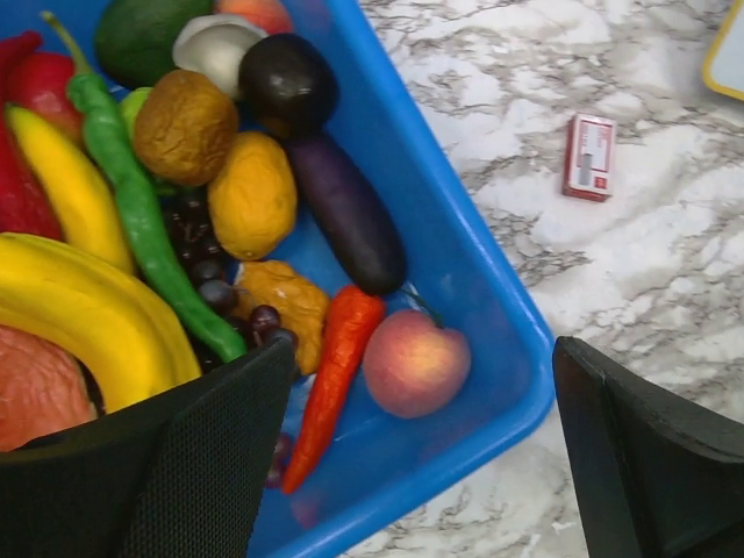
Need the left-right offset of the blue bin near <396, 459> wrt the fingertips. Report lengths in centimetres.
=> 2.1 cm left
For alignment with the slim green chilli near <105, 133>, is a rightward move of the end effector required? Return a boolean.
=> false
In the approach direction, what's the distance between the fingertips and the slim green chilli near <105, 133>, in centimetres?
=> roughly 18.4 cm
